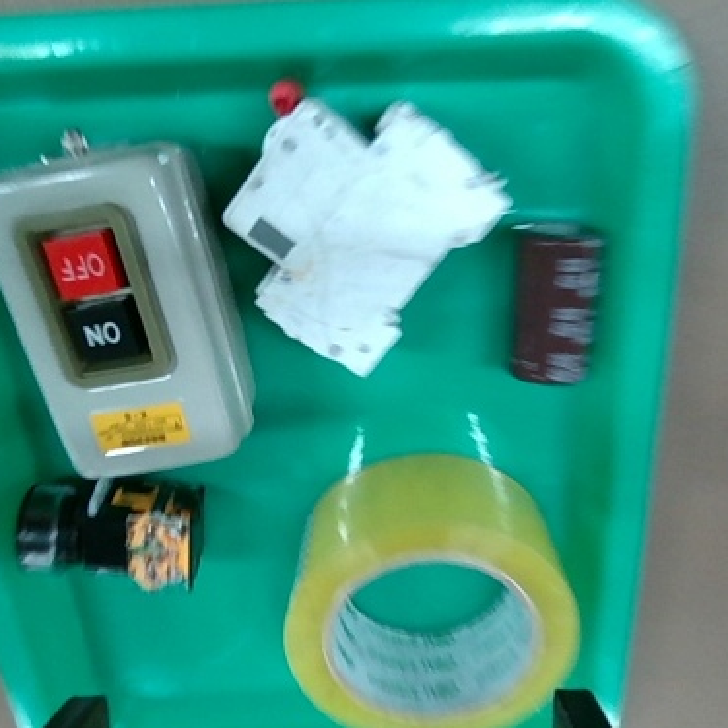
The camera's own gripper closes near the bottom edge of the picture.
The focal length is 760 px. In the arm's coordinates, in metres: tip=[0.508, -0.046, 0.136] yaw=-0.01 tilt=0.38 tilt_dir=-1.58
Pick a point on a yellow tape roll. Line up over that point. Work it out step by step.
Yellow tape roll: pixel (397, 686)
Spot straight below the gripper: (354, 411)
Offset right in the picture ≈ 0.015 m
Offset up in the picture ≈ -0.112 m
Picture right, in the arm's axes = (cos(yaw), sin(yaw)) = (cos(-0.01), sin(-0.01)) = (1.000, -0.010)
Picture up, in the arm's axes = (-sin(yaw), cos(yaw)) = (0.010, 1.000)
Move = offset right * picture right + offset up * picture up = 0.015 * (1.000, -0.010) + (-0.112) * (0.010, 1.000) = (0.014, -0.112) m
New position = tip + move = (0.508, -0.046) + (0.014, -0.112) = (0.522, -0.158) m
Distance to move = sqrt(0.014^2 + (-0.112)^2) = 0.113 m
Lined up before moving (within 0.02 m)? 0.113 >= 0.02, so no
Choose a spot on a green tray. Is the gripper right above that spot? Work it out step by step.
Green tray: pixel (563, 84)
Spot straight below the gripper: (354, 411)
Offset right in the picture ≈ 0.073 m
Offset up in the picture ≈ 0.117 m
Picture right, in the arm's axes = (cos(yaw), sin(yaw)) = (cos(-0.01), sin(-0.01)) = (1.000, -0.010)
Picture up, in the arm's axes = (-sin(yaw), cos(yaw)) = (0.010, 1.000)
Move = offset right * picture right + offset up * picture up = 0.073 * (1.000, -0.010) + 0.117 * (0.010, 1.000) = (0.074, 0.116) m
New position = tip + move = (0.508, -0.046) + (0.074, 0.116) = (0.582, 0.070) m
Distance to move = sqrt(0.074^2 + 0.116^2) = 0.138 m
Lined up (within 0.02 m)? 0.138 >= 0.02, so no
